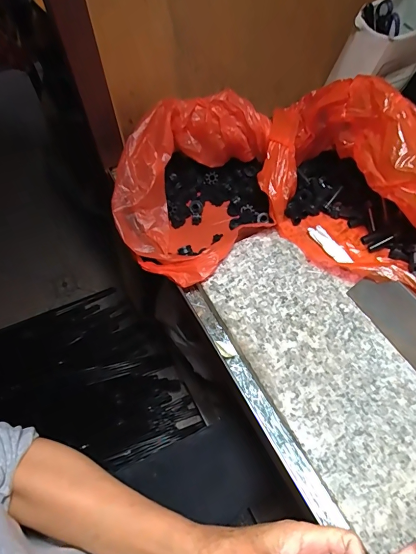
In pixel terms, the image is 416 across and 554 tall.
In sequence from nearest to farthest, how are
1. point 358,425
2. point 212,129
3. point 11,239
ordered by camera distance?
point 358,425 → point 212,129 → point 11,239

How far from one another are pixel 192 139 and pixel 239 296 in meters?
0.22

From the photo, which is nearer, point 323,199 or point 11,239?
point 323,199

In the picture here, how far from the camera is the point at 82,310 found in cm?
128.3

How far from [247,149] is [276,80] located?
0.19m

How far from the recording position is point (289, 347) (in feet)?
1.28

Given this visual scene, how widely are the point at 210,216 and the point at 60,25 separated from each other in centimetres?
38.2

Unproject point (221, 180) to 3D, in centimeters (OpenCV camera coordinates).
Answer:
(2.0, -14.0, 54.0)

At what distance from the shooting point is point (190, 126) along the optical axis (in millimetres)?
466

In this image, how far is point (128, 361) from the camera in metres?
1.10

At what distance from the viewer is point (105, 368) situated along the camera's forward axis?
107.9 centimetres

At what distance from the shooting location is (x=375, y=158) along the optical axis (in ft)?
1.24

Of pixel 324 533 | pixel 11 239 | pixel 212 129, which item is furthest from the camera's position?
pixel 11 239

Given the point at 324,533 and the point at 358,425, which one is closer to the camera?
the point at 324,533

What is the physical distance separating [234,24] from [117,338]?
921mm

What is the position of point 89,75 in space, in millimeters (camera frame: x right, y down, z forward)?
(-242, -409, 753)

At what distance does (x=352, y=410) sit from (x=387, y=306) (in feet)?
0.39

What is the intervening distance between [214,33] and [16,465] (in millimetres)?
538

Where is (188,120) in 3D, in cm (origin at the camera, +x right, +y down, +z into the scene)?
(-2.4, -19.3, 45.5)

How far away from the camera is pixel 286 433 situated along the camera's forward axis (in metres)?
0.35

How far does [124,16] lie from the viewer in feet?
1.40

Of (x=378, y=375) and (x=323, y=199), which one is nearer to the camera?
(x=378, y=375)

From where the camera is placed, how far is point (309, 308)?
0.41m
